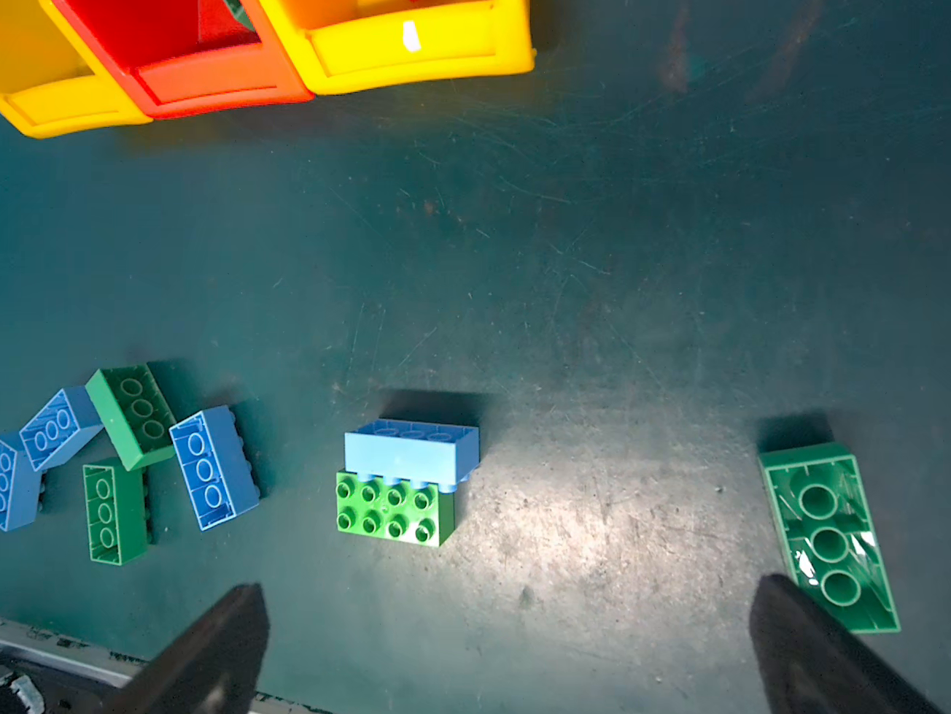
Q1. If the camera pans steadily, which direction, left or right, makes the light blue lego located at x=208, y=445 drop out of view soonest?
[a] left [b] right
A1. b

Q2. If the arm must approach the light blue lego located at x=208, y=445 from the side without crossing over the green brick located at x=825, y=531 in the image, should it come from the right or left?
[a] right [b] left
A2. b

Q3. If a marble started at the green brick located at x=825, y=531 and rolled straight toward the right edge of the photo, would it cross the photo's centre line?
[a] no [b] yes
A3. a

